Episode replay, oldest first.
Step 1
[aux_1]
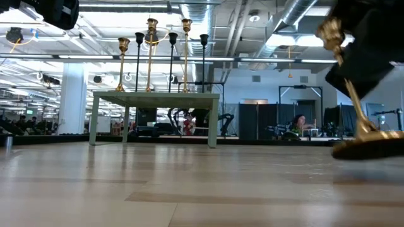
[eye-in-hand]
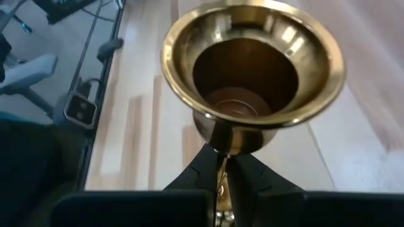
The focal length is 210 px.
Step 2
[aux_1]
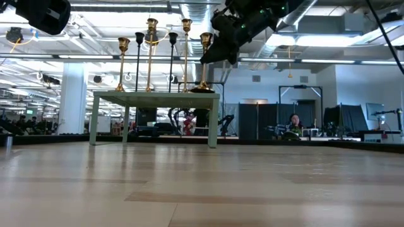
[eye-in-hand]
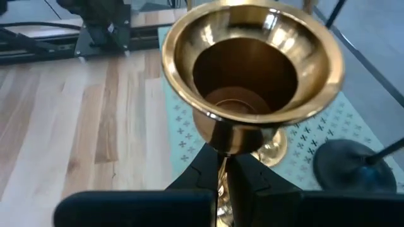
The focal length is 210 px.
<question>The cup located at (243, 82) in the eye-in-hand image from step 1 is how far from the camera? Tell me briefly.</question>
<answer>The depth is 93 mm.</answer>
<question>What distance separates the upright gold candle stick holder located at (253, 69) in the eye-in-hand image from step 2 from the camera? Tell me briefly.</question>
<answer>90 mm from the camera.</answer>
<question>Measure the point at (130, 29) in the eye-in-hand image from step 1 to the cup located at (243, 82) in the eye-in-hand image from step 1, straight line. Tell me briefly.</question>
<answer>387 mm</answer>
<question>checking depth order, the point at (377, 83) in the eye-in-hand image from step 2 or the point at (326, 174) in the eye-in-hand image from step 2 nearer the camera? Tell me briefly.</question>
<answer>The point at (326, 174) in the eye-in-hand image from step 2 is closest.</answer>
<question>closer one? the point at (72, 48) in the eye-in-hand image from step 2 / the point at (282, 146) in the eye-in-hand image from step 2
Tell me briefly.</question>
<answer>The point at (282, 146) in the eye-in-hand image from step 2.</answer>
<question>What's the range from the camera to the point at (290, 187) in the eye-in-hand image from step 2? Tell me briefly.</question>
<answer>62 mm, roughly.</answer>
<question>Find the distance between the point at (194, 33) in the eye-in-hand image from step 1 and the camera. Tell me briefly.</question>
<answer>Looks like 77 mm.</answer>
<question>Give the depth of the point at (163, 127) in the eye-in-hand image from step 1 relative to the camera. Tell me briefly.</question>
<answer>It's roughly 254 mm from the lens.</answer>
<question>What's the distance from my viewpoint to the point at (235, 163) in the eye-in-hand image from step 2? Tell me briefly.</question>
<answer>Roughly 79 mm from the viewpoint.</answer>
